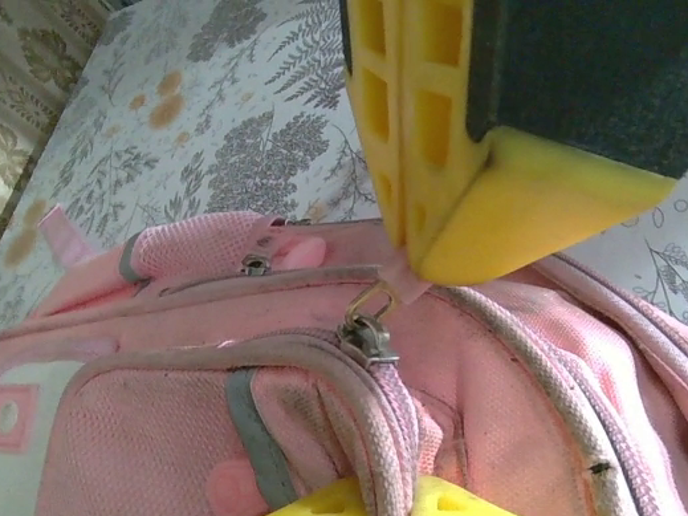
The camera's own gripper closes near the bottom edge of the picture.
* **range to the pink strap @ (66, 242) from gripper tips (mm):** 450
* **range to the backpack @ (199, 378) from gripper tips (mm):** 53
* **range to the zip slider @ (365, 337) from gripper tips (mm):** 31
